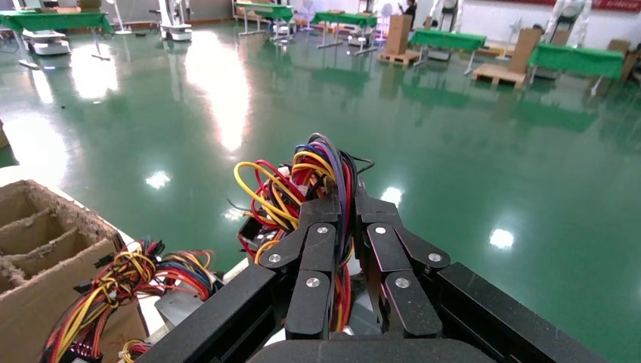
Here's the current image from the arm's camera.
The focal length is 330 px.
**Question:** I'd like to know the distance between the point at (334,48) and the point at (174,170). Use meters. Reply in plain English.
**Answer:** Between the point at (334,48) and the point at (174,170), the distance is 5.43m.

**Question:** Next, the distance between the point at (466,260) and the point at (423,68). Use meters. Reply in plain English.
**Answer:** Measured in 3D, the distance from the point at (466,260) to the point at (423,68) is 4.98m.

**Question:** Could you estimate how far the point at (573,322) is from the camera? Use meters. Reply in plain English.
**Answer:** The camera sees the point at (573,322) at a depth of 1.63m.

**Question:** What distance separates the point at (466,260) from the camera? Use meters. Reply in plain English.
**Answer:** From the look of it, the point at (466,260) is 1.93m from the camera.

